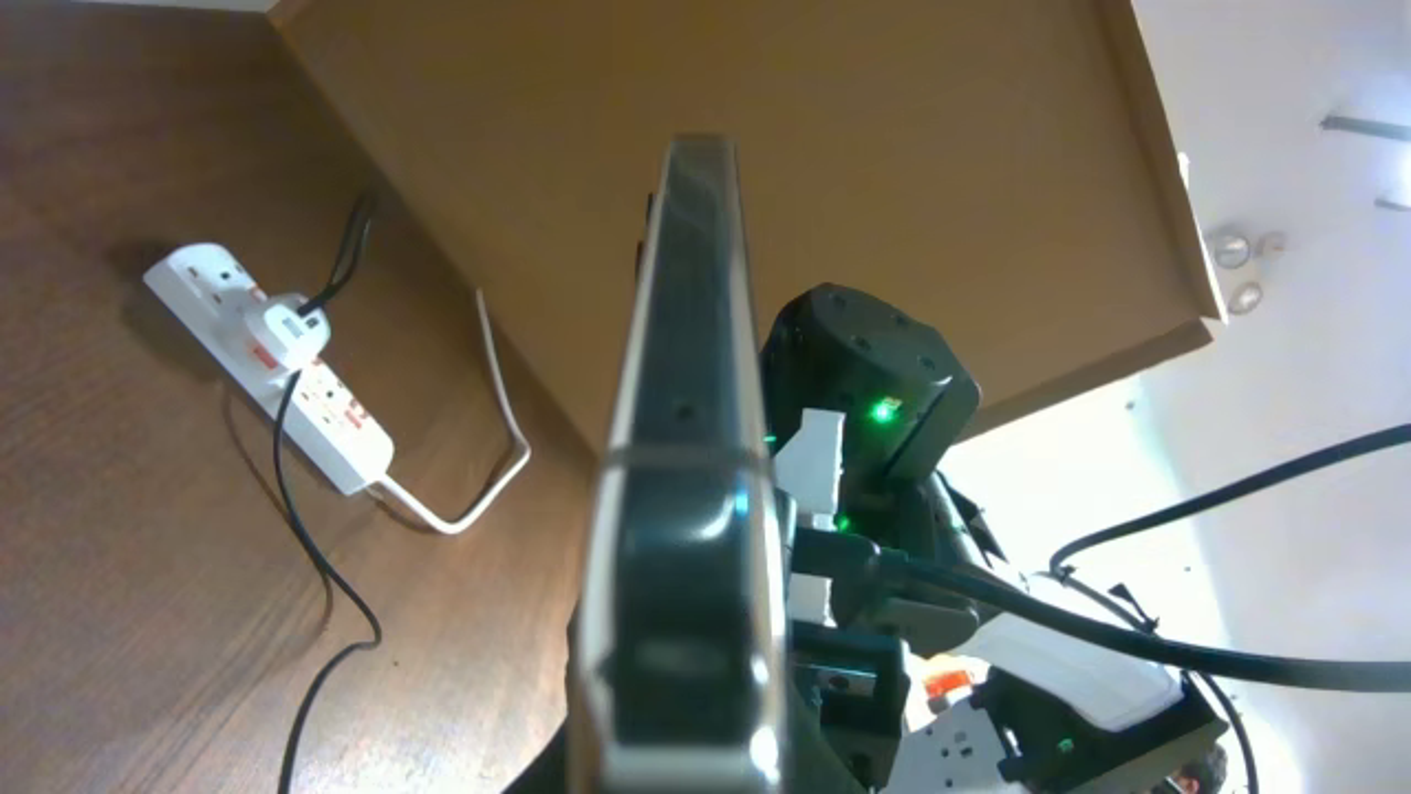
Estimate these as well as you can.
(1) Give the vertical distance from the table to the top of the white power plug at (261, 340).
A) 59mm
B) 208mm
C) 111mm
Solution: A
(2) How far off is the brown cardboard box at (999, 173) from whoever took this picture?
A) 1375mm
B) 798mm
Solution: B
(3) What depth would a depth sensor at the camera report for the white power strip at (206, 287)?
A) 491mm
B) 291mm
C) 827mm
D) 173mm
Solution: A
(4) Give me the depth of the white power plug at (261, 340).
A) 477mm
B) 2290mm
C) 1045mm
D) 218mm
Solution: A
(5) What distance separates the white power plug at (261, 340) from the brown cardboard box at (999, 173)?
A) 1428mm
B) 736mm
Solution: B
